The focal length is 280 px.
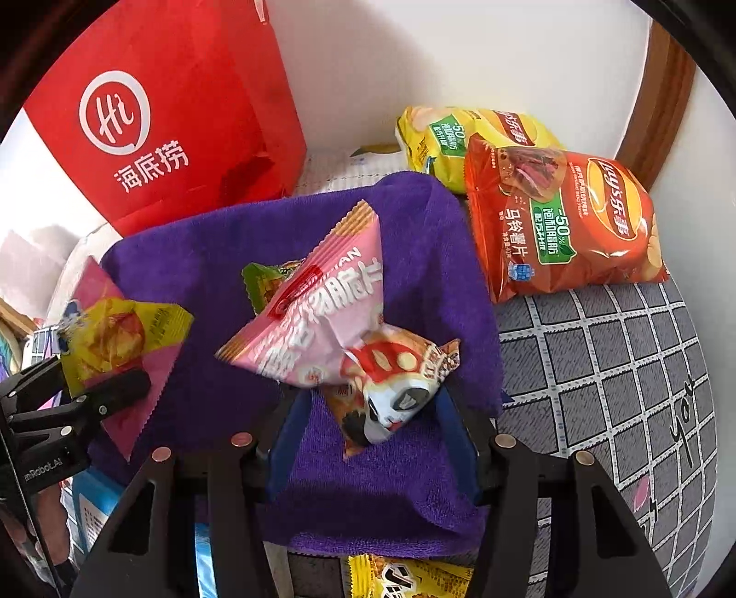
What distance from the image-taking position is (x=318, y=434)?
141 millimetres

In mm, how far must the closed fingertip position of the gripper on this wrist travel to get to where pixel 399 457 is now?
38

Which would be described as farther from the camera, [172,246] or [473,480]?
[172,246]

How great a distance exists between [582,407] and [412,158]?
22.4cm

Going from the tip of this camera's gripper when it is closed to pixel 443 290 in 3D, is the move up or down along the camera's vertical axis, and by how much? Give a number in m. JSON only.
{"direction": "up", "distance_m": 0.048}

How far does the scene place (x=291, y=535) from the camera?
0.094m

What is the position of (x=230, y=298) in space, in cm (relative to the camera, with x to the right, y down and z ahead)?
(-10.3, -1.1, 18.5)

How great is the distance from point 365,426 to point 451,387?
0.036 metres

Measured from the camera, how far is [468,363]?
0.119 metres

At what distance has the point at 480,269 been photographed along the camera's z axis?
0.143 meters

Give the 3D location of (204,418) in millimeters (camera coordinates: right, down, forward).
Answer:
(-107, 67, 148)

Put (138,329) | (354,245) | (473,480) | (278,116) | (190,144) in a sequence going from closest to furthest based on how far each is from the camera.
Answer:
(473,480) < (354,245) < (138,329) < (190,144) < (278,116)

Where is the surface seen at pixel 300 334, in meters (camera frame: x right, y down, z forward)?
(-0.027, 0.008, 0.101)

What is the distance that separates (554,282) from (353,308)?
133 mm

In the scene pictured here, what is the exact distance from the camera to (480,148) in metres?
0.163

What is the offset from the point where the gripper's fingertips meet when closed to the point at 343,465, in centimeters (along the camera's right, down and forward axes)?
(-1.7, 4.3, 0.3)

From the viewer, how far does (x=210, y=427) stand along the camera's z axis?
145 mm

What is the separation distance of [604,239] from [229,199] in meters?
0.292

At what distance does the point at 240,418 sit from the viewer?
147 mm

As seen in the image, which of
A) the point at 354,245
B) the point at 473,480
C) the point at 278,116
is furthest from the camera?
the point at 278,116

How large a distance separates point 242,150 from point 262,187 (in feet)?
0.135

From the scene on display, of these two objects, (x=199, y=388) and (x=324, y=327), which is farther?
(x=199, y=388)

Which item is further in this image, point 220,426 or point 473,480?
point 220,426

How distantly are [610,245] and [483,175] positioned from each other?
0.104 metres

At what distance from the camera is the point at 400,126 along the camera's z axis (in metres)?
0.229

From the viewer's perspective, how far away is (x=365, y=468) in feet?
0.426

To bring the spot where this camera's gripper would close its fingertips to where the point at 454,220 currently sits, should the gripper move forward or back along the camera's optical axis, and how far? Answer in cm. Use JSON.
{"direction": "forward", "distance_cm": 2.7}
